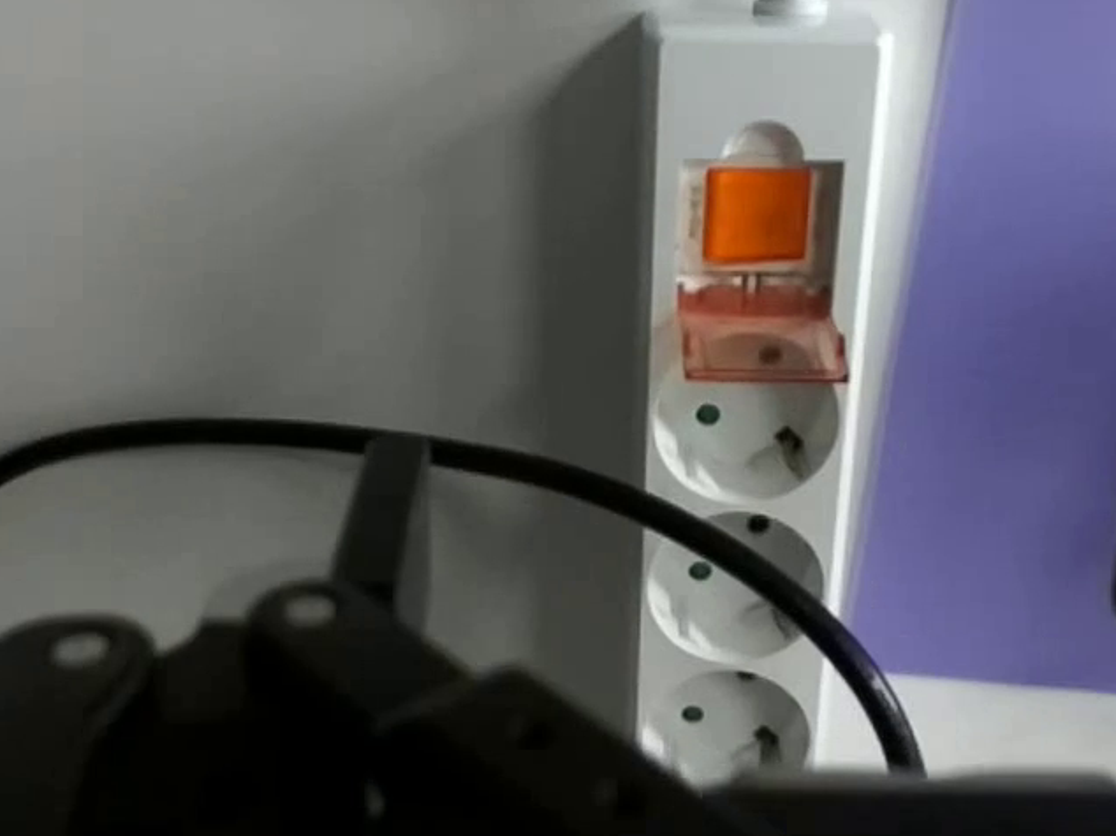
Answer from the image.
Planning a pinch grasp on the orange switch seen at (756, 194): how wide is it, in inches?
0.9 in
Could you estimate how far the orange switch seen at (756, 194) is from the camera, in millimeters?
267 mm
